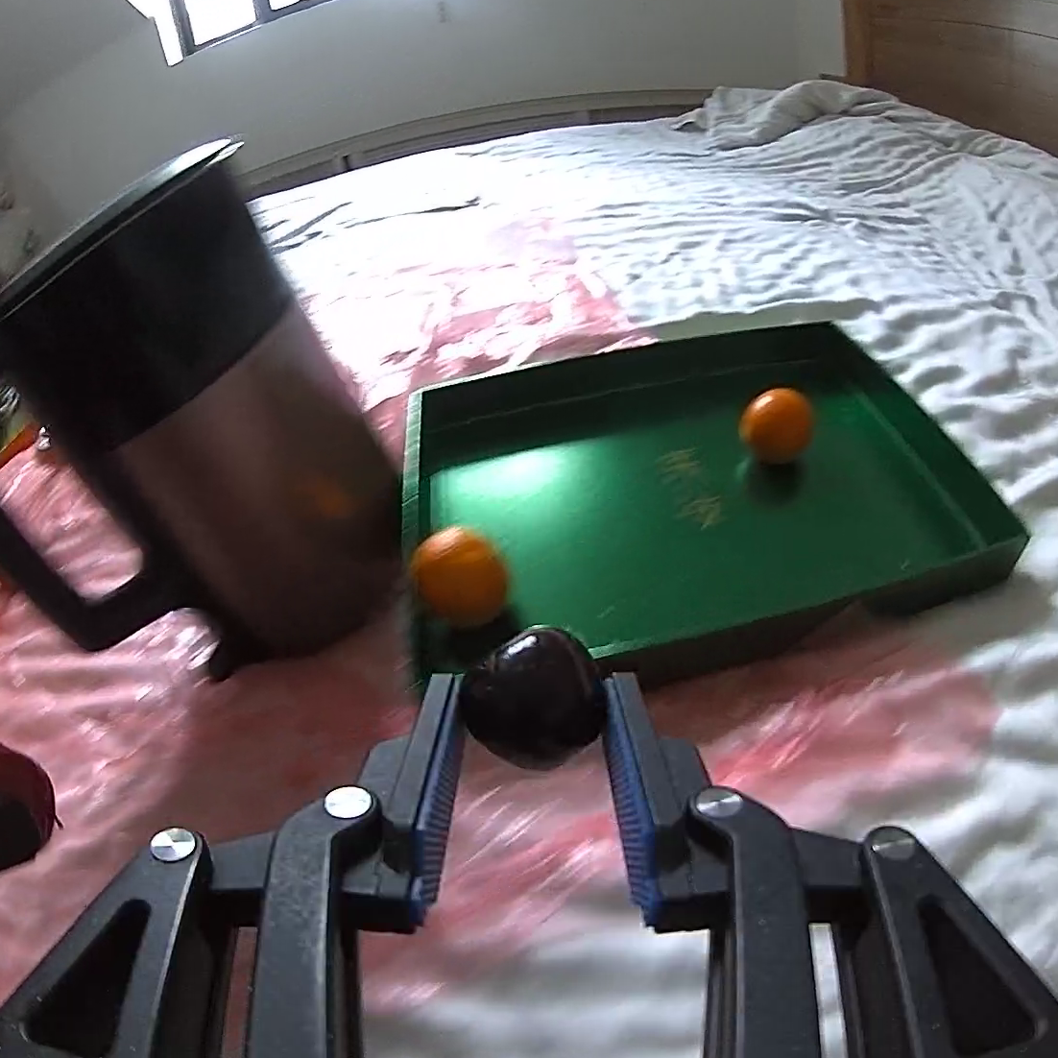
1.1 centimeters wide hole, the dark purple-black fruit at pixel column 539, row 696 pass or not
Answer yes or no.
no
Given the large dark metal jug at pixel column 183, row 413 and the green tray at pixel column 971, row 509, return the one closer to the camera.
The large dark metal jug is the nearer one.
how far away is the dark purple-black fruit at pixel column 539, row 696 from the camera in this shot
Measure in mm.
110 millimeters from the camera.
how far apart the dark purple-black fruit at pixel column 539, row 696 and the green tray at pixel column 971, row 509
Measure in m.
Around 0.289 meters, point to point.
